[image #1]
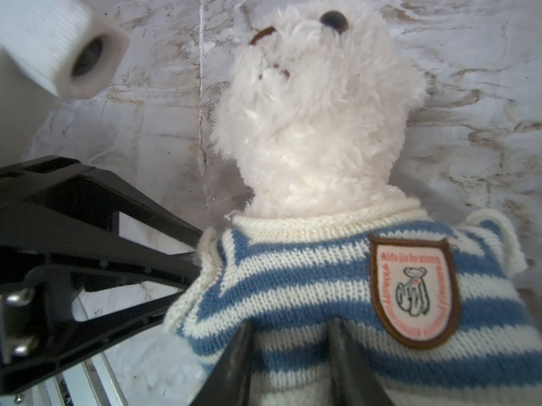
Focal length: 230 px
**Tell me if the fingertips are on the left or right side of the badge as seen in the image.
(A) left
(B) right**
A

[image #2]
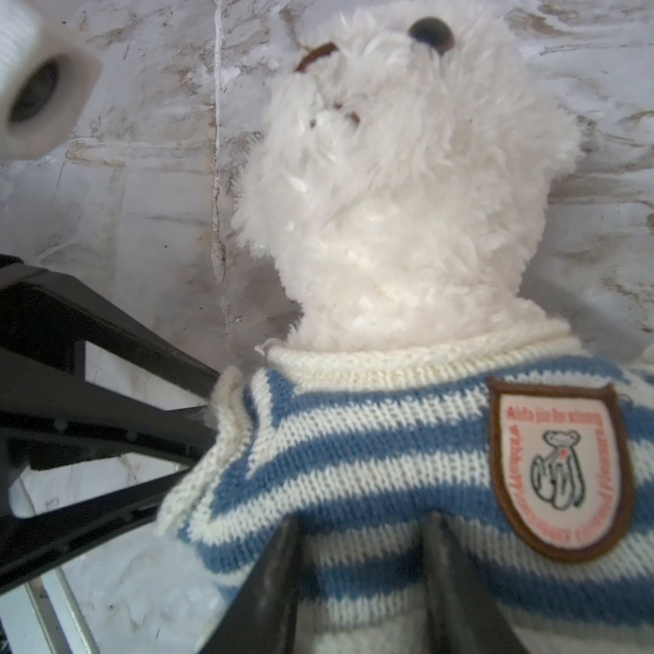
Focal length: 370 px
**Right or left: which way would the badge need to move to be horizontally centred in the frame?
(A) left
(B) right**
A

